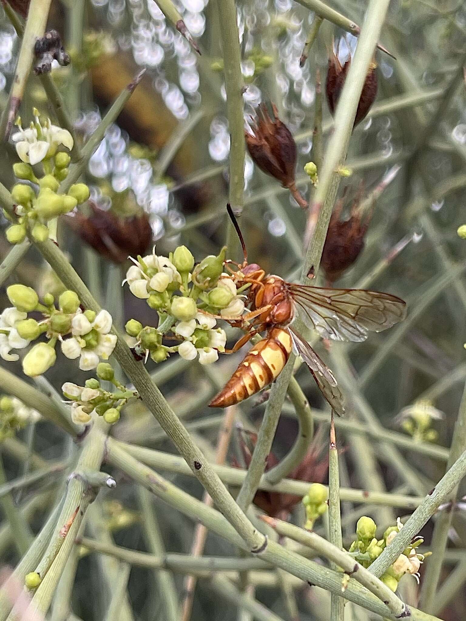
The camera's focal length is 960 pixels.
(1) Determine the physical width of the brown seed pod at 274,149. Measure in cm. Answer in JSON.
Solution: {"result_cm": 0.7}
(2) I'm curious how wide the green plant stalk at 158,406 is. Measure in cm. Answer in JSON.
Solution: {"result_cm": 0.2}
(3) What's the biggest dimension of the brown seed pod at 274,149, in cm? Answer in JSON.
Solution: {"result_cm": 1.7}
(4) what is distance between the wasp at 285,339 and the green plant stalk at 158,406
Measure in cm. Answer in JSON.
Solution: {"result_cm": 3.0}
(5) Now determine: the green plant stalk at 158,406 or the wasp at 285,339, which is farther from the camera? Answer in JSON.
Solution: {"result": "wasp"}
